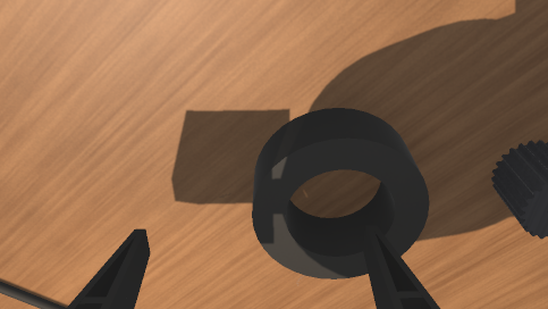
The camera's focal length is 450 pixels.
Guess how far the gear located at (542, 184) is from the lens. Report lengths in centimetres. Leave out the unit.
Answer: 12.5
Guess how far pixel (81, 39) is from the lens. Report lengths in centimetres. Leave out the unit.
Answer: 12.4
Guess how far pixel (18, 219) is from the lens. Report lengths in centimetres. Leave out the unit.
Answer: 15.5
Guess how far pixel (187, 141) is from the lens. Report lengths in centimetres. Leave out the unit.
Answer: 14.0
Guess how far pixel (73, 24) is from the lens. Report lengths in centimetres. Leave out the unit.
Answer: 12.2
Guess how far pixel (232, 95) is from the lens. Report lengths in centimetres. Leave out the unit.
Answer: 13.2
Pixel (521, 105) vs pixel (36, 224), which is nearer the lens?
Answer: pixel (521, 105)
